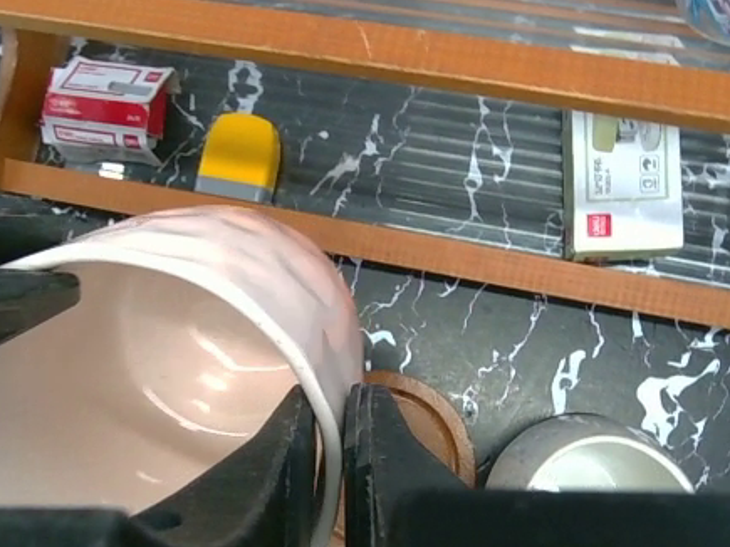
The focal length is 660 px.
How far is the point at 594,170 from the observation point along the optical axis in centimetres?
35.0

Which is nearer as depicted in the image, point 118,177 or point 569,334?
point 569,334

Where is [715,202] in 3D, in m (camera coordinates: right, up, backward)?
(0.203, 0.041, -0.381)

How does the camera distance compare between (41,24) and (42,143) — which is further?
(42,143)

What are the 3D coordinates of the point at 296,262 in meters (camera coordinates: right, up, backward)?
(-0.016, 0.002, -0.157)

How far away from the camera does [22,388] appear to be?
0.506 feet

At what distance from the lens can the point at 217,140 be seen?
15.72 inches

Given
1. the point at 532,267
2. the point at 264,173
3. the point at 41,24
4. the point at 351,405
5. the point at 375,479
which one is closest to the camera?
the point at 375,479

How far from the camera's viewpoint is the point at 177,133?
0.43m

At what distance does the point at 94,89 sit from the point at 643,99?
1.036 ft

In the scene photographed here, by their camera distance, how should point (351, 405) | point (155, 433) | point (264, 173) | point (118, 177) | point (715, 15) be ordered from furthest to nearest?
point (118, 177) > point (264, 173) > point (715, 15) > point (155, 433) > point (351, 405)

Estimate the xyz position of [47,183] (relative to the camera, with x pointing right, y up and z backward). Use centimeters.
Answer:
(-19.4, 5.5, -41.0)

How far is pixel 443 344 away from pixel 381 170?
0.373 feet

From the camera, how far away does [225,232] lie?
0.15 m

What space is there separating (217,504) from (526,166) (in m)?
0.35

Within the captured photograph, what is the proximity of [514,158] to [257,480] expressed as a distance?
0.35 meters

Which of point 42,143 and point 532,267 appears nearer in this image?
point 532,267

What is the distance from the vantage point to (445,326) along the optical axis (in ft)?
1.26

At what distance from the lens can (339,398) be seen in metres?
0.13

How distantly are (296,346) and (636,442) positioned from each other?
20.6cm

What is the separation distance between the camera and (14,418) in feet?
0.50

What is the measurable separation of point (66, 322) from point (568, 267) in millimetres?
268

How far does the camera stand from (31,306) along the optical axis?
0.12 m
